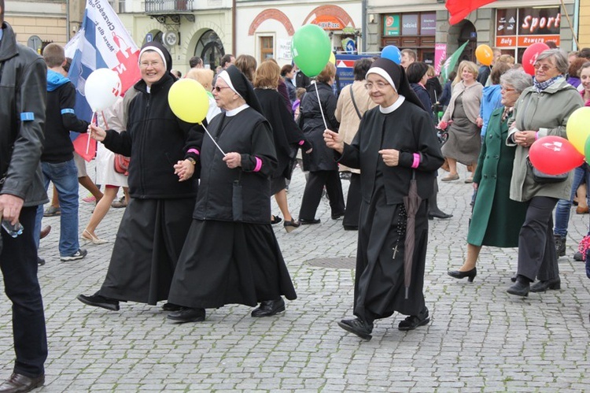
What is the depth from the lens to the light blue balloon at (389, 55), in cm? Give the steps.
Opposite edges: (380, 54), (401, 54)
Real span across the view ≈ 25.4 cm
Apparent span = 401 - 380 = 21 px
Focal length ≈ 970 px
Distance from the camera = focal length * real span / apparent span = 970 * 25.4 / 21 = 1173.2 cm
